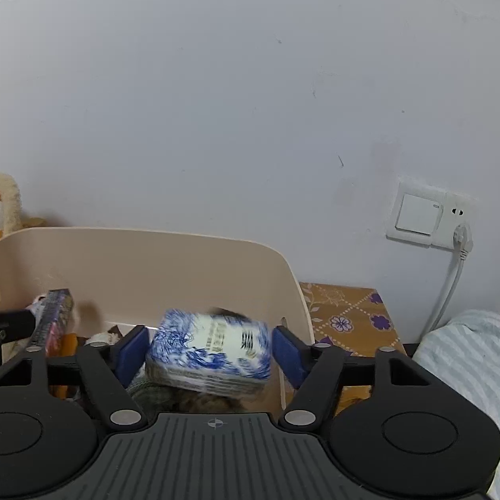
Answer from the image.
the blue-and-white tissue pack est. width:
36 millimeters
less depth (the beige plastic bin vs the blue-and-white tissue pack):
the blue-and-white tissue pack
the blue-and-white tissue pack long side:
53 millimeters
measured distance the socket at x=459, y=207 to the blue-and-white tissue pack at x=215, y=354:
443 millimeters
